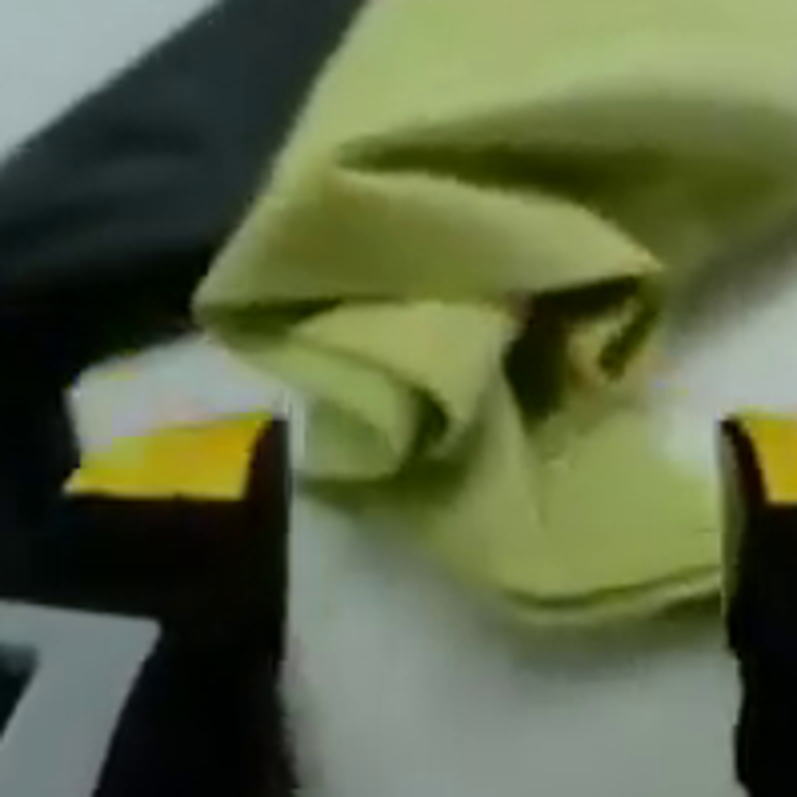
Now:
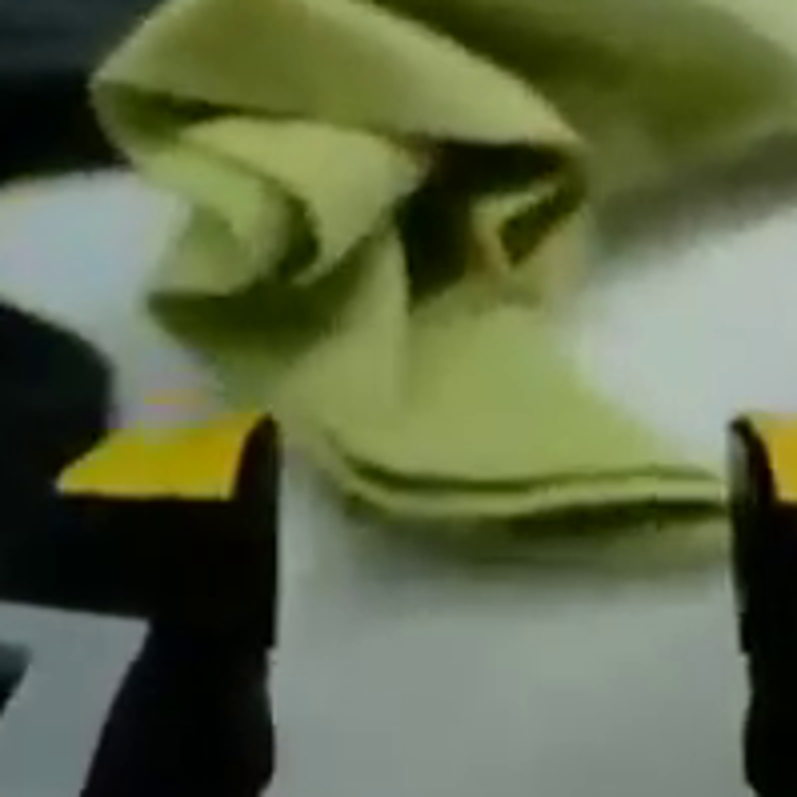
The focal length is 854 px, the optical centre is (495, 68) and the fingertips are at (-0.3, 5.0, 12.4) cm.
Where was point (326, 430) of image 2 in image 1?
[482, 572]
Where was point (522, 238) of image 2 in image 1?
[616, 355]
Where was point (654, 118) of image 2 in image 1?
[704, 201]
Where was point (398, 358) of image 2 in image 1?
[528, 491]
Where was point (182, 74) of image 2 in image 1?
[281, 281]
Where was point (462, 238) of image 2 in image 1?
[560, 367]
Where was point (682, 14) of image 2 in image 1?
[720, 114]
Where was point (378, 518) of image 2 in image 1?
[532, 633]
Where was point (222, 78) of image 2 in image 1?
[320, 277]
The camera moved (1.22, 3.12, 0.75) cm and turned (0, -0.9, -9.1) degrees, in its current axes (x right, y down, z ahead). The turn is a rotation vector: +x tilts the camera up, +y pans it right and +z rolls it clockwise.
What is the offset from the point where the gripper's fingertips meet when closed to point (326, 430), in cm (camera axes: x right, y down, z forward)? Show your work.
In image 1: (482, 572)
Lens distortion: too large to triangulate
Depth ≈ 13.5 cm
Right of the camera ≈ -2.9 cm
Down from the camera ≈ 6.2 cm
Offset = (right, down, depth) − fingertips = (-2.9, 6.2, 13.5) − (-0.3, 5.0, 12.4) = (-2.6, 1.2, 1.1) cm
If I closed now, would that point be between the fingertips? maybe
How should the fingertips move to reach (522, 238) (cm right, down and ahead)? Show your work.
In image 1: (616, 355)
Lens distortion: too large to triangulate
Depth ≈ 16.7 cm
Right of the camera = (x − centre x) × depth / focal length = (522 − 495) × 16.7 / 854 = 0.5 cm
Down from the camera = (y − centre y) × depth / focal length = (238 − 68) × 16.7 / 854 = 3.3 cm
Offset = (right, down, depth) − fingertips = (0.5, 3.3, 16.7) − (-0.3, 5.0, 12.4) = (0.8, -1.7, 4.3) cm
If I closed now, would that point be between the fingertips? no
